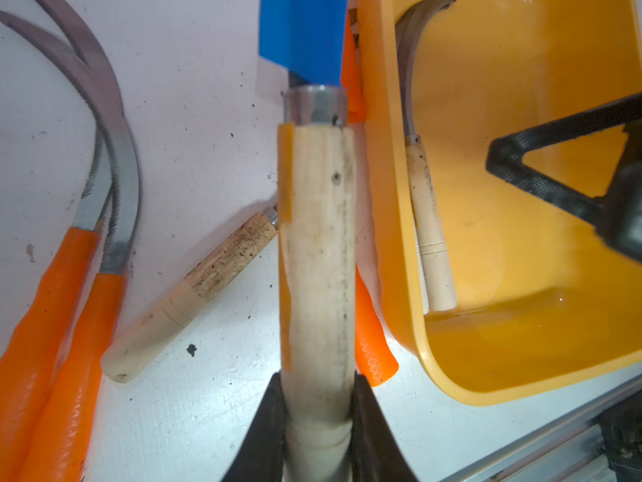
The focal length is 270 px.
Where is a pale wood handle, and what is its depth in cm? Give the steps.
Position in the image: (441, 292)
Endpoints: (416, 144), (444, 310)
Apparent size = √((444 − 416)² + (310 − 144)²) = 168 px
True size ≈ 12.6 cm
Depth = focal length × true size / apparent size = 270 × 12.6 / 168 = 20.2 cm
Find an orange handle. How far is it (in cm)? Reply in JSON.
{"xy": [0, 425], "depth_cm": 14.4}
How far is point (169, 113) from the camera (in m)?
0.192
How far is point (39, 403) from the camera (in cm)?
15.2
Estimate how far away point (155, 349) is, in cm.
16.4
